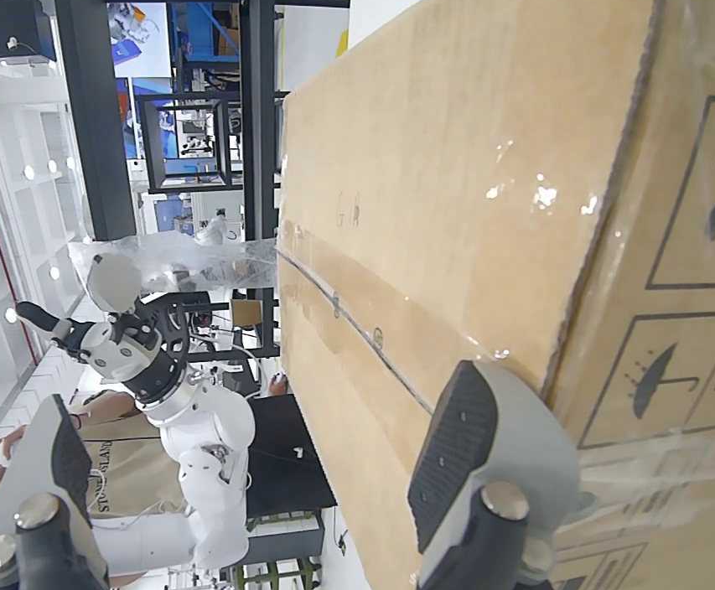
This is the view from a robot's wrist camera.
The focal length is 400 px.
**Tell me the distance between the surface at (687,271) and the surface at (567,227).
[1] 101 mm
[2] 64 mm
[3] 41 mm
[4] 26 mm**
[4] 26 mm

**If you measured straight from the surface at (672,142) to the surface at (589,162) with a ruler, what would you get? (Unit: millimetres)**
13 mm

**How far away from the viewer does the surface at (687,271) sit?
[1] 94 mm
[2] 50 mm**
[1] 94 mm

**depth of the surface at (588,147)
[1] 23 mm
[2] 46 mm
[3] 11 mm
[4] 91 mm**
[4] 91 mm

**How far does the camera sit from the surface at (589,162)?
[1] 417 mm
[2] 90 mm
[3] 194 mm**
[2] 90 mm

